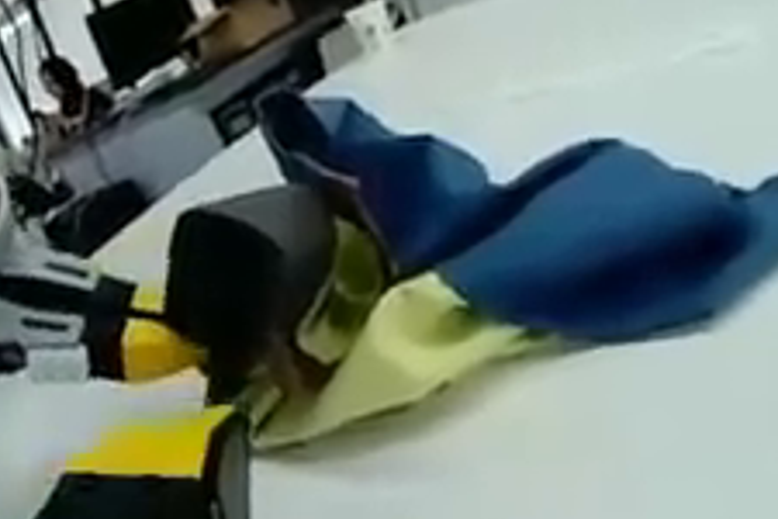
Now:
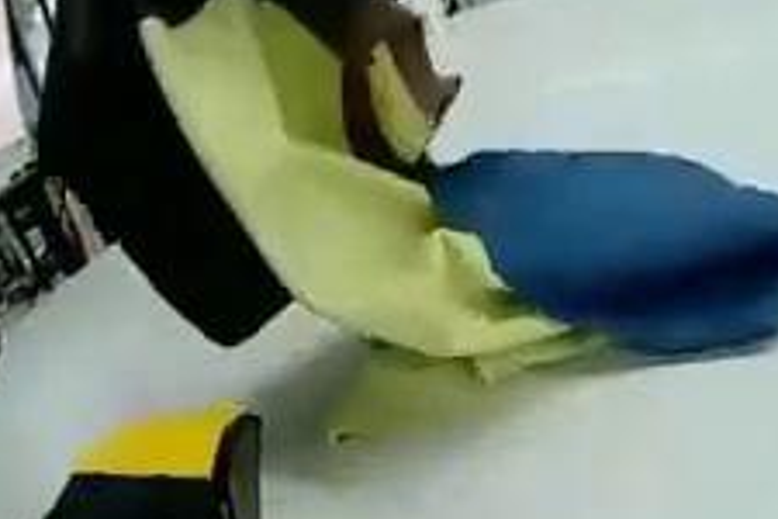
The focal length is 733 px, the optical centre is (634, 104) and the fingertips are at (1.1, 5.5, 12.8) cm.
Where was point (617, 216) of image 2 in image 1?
[565, 211]
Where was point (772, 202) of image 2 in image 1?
[712, 187]
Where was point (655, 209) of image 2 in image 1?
[601, 200]
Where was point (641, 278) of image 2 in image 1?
[590, 271]
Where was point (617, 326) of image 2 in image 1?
[568, 323]
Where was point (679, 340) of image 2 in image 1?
[627, 327]
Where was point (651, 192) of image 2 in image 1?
[597, 183]
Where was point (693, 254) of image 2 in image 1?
[639, 243]
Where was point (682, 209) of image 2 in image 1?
[627, 198]
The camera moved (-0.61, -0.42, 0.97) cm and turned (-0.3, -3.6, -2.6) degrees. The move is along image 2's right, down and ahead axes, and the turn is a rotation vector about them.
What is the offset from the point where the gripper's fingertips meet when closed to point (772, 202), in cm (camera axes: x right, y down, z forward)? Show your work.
Same point in image 1: (712, 187)
Lens distortion: too large to triangulate
Depth ≈ 28.9 cm
Right of the camera = (x - centre x) · depth / focal length = (772 - 634) · 28.9 / 733 = 5.4 cm
Down from the camera = (y - centre y) · depth / focal length = (202 - 104) · 28.9 / 733 = 3.9 cm
Offset = (right, down, depth) - fingertips = (5.4, 3.9, 28.9) - (1.1, 5.5, 12.8) = (4.3, -1.6, 16.1) cm
Between the fingers? no
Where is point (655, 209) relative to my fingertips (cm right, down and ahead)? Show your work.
Same point in image 1: (601, 200)
Lens distortion: small
Corrected for the turn = (601, 200) rotated by (0.3, 3.6, 2.6) degrees = (643, 195)
Disparity in y = 195 - 209 = -14 px
Pixels from centre = 195 - 104 = 91 px
Depth = (focal length · move down - pixels from centre · move ahead) / disparity = (733 · (-0.42) - 91 · 0.97) / (-14) = (-307.86 - 88.27) / (-14) = -396.13 / (-14) = 28.3 cm
Right of the camera = (x - centre x) · depth / focal length = (655 - 634) · 28.3 / 733 = 0.8 cm
Down from the camera = (y - centre y) · depth / focal length = (209 - 104) · 28.3 / 733 = 4.1 cm
Offset = (right, down, depth) - fingertips = (0.8, 4.1, 28.3) - (1.1, 5.5, 12.8) = (-0.3, -1.4, 15.5) cm
Between the fingers? no
